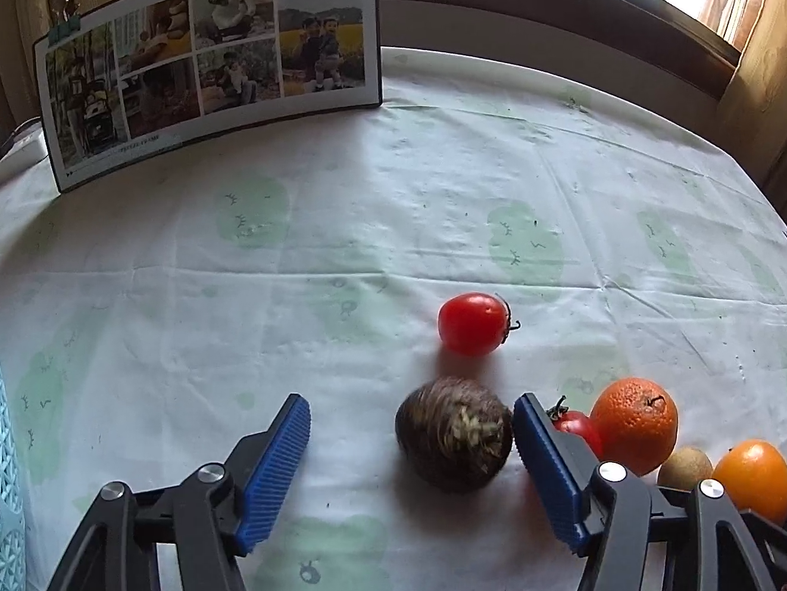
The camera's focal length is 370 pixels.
Question: Where should a robot be, left or right of the small orange located at [636, 415], to pull it away from the side edge of the picture it's nearest?
Answer: Left.

Question: Which way would a fan aimed from the small tan fruit located at [688, 466] at the dark round fruit located at [453, 428] push the air, left or right as seen by the camera?
Answer: Left.

Question: If someone viewed this photo upside down, would the small orange located at [636, 415] look higher than the red tomato located at [473, 321] to them?
Answer: Yes.

Question: Assuming x increases rightward, does the small orange located at [636, 415] have a smaller x-coordinate than the image's centre pixel?
Answer: No.

Question: Sorting the red tomato located at [473, 321] and the dark round fruit located at [453, 428] by pixel row counted from the top, smallest first, which ends up first in the list: the dark round fruit located at [453, 428] or the red tomato located at [473, 321]?
Answer: The red tomato.

Question: In an unmirrored copy of the camera image, which side of the small tan fruit located at [688, 466] would the dark round fruit located at [453, 428] appear on: left or right?
Answer: Left.

